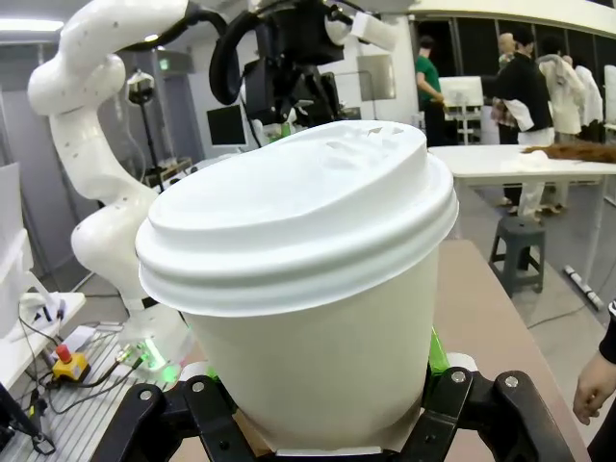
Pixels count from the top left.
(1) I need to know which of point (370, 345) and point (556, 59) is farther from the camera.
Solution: Probably point (556, 59).
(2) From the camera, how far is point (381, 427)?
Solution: 0.09 meters, roughly.
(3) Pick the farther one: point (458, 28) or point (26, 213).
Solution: Point (458, 28) is further.
